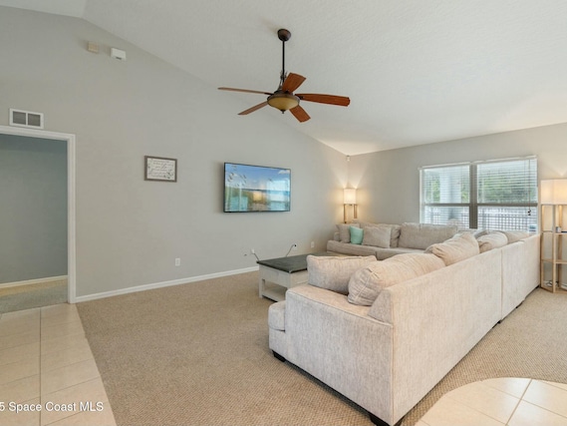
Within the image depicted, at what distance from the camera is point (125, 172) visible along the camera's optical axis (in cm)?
398

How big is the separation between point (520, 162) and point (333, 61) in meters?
3.58

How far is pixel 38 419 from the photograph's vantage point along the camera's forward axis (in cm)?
167

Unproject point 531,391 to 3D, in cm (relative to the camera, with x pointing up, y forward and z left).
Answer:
(-120, 188, -167)

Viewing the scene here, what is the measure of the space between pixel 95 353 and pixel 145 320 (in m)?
0.68

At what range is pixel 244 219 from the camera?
5.20m

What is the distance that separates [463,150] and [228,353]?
5.26 meters

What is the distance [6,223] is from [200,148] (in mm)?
3059

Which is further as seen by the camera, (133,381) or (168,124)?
(168,124)

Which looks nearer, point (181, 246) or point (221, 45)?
point (221, 45)

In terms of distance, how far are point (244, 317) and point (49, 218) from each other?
151 inches

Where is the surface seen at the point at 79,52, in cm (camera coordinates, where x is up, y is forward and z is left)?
(205, 365, 261)

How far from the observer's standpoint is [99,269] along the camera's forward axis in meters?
3.81

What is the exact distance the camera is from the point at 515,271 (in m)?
3.20

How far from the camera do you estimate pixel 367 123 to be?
5.04m

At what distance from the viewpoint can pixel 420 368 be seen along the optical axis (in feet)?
5.44

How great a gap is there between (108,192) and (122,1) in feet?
7.46

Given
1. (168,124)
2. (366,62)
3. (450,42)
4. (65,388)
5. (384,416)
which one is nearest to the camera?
(384,416)

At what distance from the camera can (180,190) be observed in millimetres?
4483

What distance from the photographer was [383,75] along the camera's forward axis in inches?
141

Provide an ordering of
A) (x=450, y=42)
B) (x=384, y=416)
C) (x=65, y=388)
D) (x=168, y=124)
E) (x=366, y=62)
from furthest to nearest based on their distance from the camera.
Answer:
(x=168, y=124) > (x=366, y=62) > (x=450, y=42) > (x=65, y=388) > (x=384, y=416)

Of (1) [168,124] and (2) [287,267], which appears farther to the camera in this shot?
(1) [168,124]

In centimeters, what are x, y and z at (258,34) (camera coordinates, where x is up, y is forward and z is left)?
(209, 331, 29)
